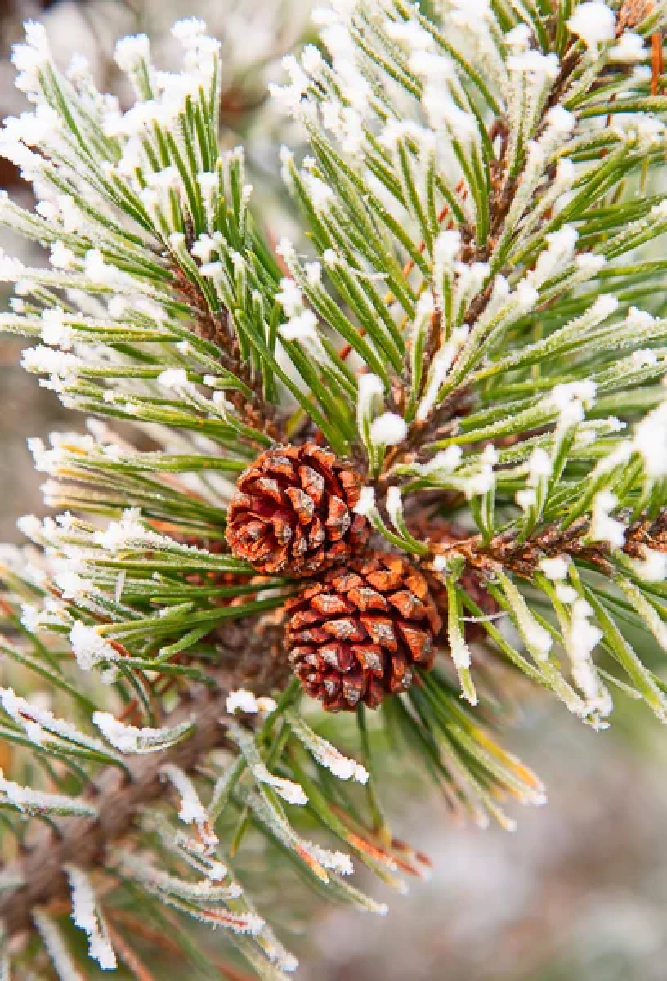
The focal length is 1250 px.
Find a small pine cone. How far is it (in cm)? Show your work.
Position in the image: (362, 631)
Edges: (304, 689), (420, 573)
Span in pixels = sqrt((420 - 304)^2 + (689 - 573)^2) = 164 px
True span ≈ 3.5 cm
Depth = focal length * true span / span in pixels = 1250 * 3.5 / 164 = 26.7 cm
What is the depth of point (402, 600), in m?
0.27
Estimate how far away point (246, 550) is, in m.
0.26
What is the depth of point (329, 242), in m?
0.26
